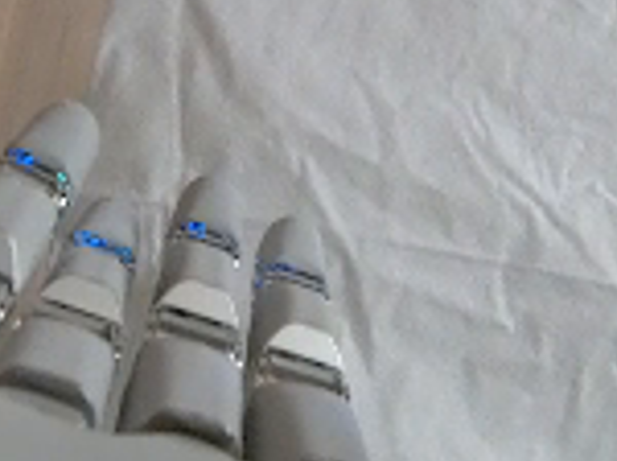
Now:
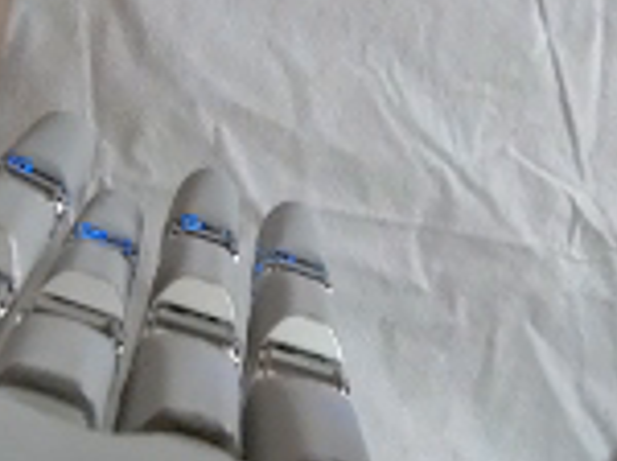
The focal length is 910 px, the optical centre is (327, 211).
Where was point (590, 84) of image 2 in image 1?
out of view
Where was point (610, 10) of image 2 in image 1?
out of view
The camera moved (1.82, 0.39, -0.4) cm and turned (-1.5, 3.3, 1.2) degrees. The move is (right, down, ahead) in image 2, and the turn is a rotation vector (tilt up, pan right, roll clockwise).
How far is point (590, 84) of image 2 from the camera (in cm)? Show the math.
In image 1: out of view, so can't triangulate
Depth by eye: about 56.2 cm
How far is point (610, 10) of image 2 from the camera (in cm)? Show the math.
In image 1: out of view, so can't triangulate
Depth by eye: about 56.7 cm
